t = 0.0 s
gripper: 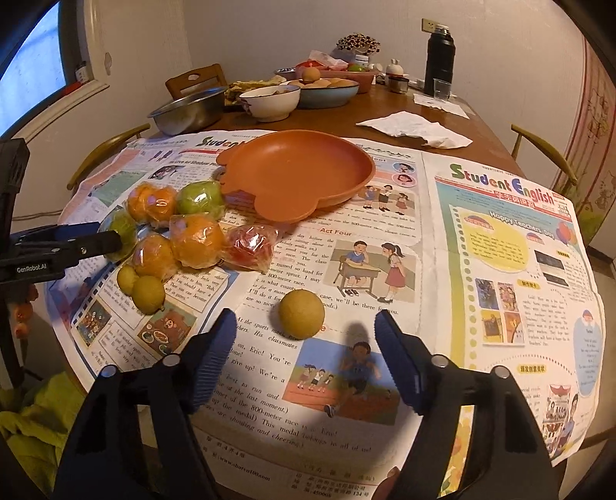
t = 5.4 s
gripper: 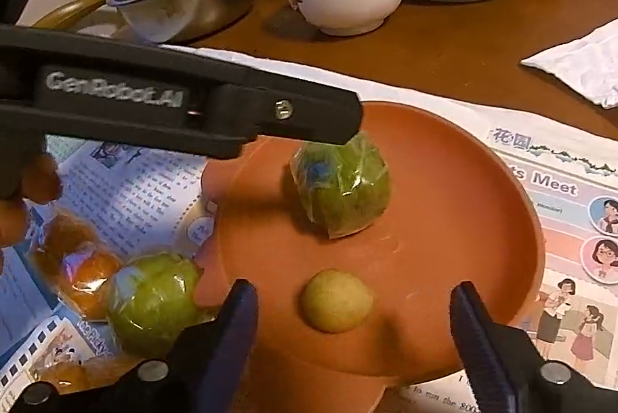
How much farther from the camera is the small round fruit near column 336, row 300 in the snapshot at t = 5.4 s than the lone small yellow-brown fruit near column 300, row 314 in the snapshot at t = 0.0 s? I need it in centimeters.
3.1
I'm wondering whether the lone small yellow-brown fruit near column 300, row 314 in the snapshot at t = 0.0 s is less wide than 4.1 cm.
Yes
